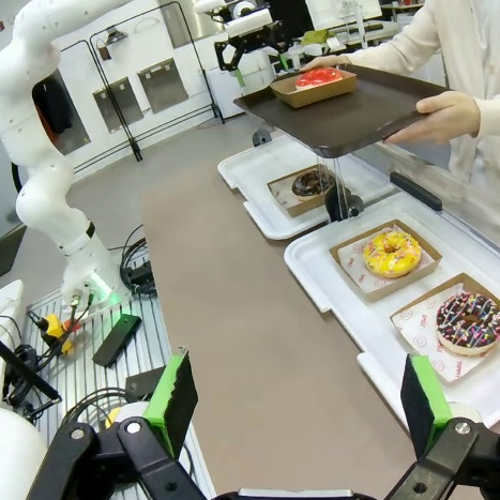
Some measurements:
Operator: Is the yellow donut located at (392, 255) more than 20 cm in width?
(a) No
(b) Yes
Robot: (a)
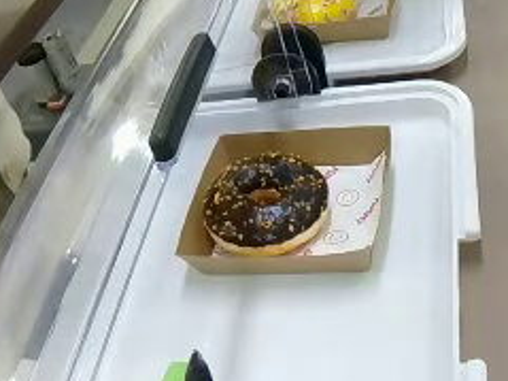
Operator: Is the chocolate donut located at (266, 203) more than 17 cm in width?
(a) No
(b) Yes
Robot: (a)
